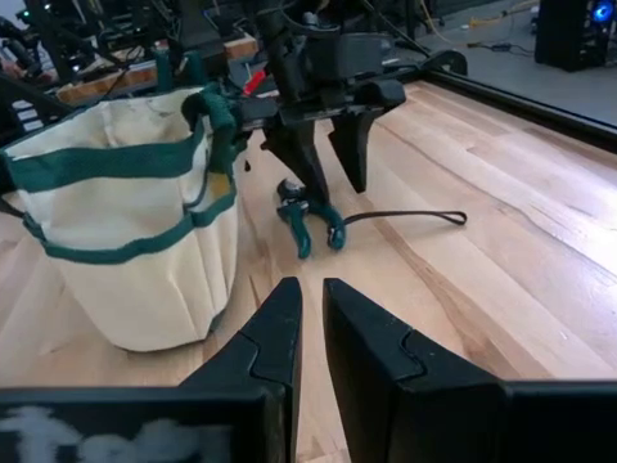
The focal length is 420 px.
distance from camera to pixel x=409, y=77? No need to be exact.
Answer:
approx. 722 mm
What's the camera depth reading for pixel x=510, y=260? No need to be exact.
Answer:
approx. 318 mm
Is pixel x=301, y=82 more remote from the camera than pixel x=405, y=369? True or false?
Answer:
true
camera distance: pixel x=216, y=314 less than pixel x=138, y=314? True or false?
Answer:
false
How far off is pixel x=98, y=72 from whoever took this picture? No need to be exact.
Answer:
approx. 1639 mm
